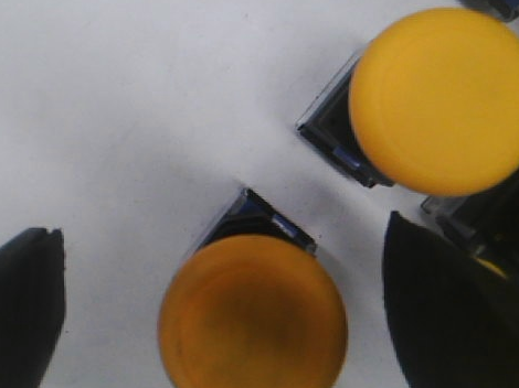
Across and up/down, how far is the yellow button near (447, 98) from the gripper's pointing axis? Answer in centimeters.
right: 4.5, up: 4.1
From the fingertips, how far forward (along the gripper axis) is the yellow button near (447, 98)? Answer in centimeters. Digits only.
0.8
